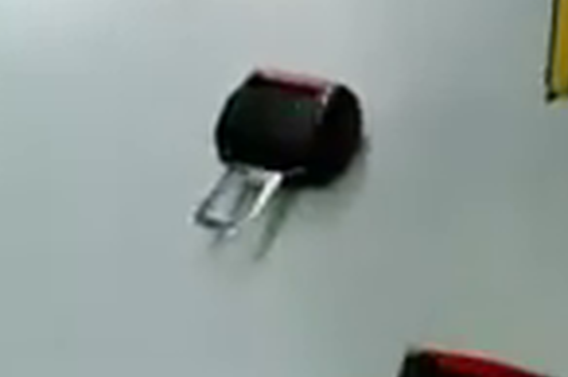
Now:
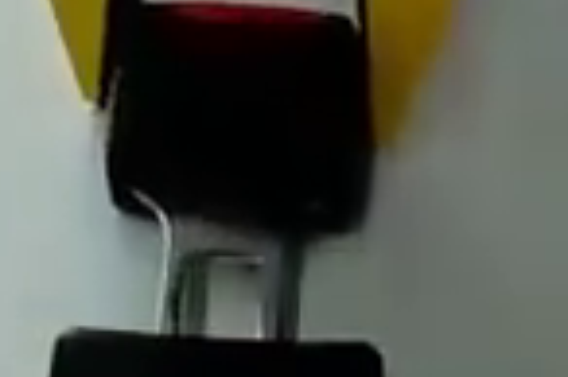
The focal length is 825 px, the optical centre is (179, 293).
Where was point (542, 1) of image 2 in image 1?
[423, 267]
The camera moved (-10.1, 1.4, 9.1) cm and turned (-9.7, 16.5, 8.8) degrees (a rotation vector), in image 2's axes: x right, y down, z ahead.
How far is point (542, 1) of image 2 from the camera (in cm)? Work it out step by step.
Same point in image 1: (423, 267)
Lens distortion: too large to triangulate
Depth by eye ≈ 19.8 cm
